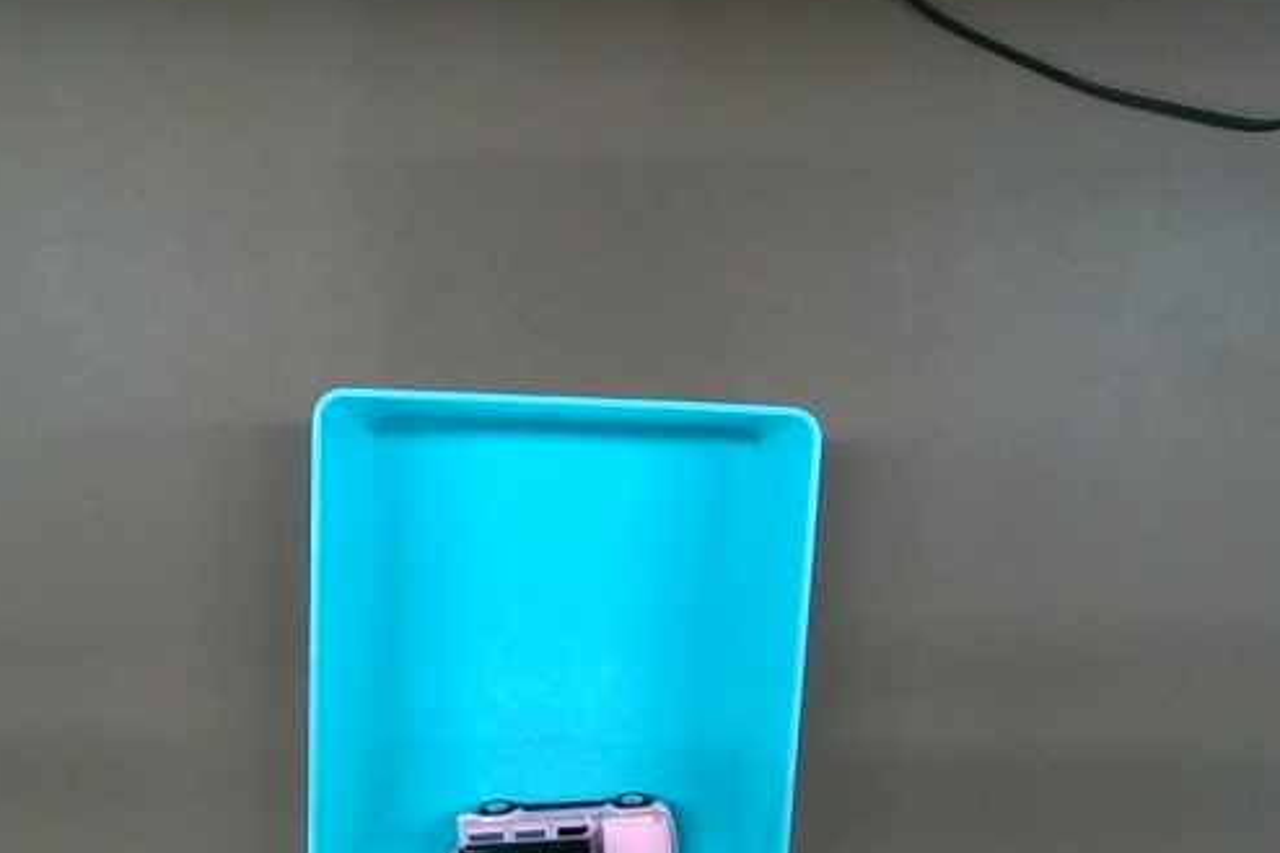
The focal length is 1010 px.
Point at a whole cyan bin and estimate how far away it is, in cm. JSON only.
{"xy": [560, 587], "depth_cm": 58.0}
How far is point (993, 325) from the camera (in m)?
0.550
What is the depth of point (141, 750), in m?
0.603
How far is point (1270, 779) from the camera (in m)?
0.568
